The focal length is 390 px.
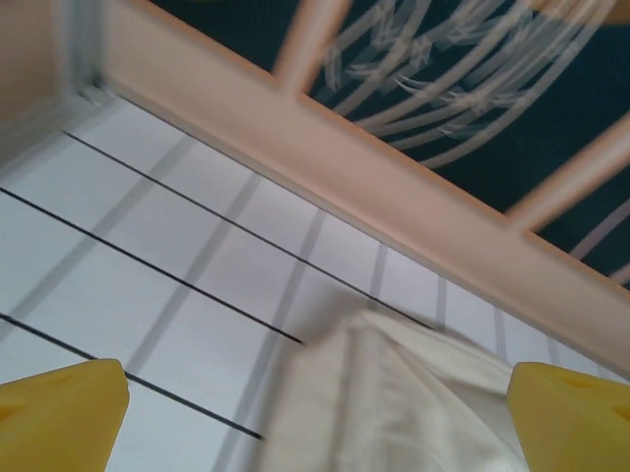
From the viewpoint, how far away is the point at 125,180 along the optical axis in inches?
16.83

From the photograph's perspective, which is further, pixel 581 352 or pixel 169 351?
pixel 581 352

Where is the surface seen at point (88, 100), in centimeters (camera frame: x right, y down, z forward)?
(-27.9, -17.0, 47.8)

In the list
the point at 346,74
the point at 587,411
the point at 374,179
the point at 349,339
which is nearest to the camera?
the point at 587,411

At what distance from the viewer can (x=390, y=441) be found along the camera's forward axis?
1.028 ft

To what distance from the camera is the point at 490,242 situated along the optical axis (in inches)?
21.34

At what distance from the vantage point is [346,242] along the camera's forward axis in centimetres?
51.9

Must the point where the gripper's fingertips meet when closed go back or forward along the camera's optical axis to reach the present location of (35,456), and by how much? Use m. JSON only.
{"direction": "back", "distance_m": 0.027}

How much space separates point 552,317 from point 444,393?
1.129 ft

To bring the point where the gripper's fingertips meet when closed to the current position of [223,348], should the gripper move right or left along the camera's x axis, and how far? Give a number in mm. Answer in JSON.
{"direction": "left", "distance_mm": 85}

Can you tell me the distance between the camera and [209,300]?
15.22 inches

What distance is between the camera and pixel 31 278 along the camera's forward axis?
1.080 ft

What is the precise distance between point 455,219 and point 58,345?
0.471 m

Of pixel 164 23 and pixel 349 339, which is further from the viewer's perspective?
pixel 164 23

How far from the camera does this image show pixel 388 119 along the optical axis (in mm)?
468

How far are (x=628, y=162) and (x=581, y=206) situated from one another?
0.068 m

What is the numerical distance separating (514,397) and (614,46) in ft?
1.383

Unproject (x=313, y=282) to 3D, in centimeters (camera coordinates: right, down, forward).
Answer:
(0.0, 5.2, 45.6)

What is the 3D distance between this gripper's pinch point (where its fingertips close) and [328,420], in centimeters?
25.6

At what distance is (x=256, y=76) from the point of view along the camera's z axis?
474 millimetres

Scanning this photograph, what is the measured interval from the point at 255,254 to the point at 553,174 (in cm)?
36.4

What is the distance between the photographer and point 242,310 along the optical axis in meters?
0.396

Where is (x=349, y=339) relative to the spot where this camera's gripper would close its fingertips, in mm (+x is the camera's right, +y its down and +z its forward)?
(34, 62, 277)

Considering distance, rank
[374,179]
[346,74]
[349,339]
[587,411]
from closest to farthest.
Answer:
[587,411] → [349,339] → [346,74] → [374,179]

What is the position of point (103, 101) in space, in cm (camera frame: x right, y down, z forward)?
(-26.3, -17.2, 48.5)

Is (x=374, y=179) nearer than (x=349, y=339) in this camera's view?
No

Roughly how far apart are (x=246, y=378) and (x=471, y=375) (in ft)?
0.771
